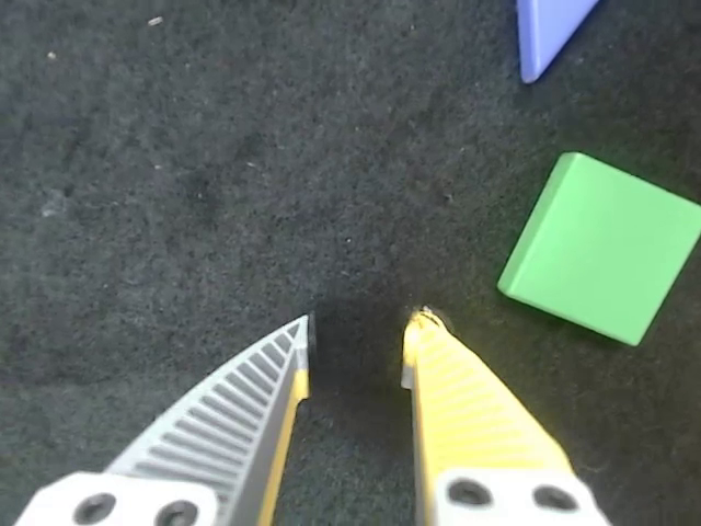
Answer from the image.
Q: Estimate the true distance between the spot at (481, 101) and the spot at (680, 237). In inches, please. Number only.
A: 2.3
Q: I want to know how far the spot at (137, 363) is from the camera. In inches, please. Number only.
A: 5.8
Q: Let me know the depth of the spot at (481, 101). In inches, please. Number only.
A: 5.0
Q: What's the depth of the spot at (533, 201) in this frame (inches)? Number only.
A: 5.2
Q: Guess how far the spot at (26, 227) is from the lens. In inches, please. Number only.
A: 5.5
